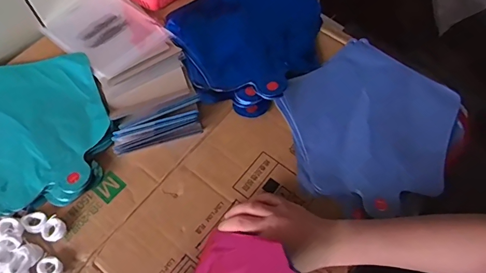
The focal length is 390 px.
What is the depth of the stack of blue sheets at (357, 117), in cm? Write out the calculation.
Endpoints: (275, 104), (461, 104)
Physical size ≈ 25.2 cm
Apparent size = 461 − 275 = 186 px
Depth = focal length × physical size ÷ apparent size = 390 × 25.2 ÷ 186 = 52.8 cm
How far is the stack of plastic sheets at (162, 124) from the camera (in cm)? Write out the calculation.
Endpoints: (112, 137), (199, 112)
Physical size ≈ 12.0 cm
Apparent size = √((199 − 112)² + (137 − 112)²) = 91 px
Depth = focal length × physical size ÷ apparent size = 390 × 12.0 ÷ 91 = 51.4 cm
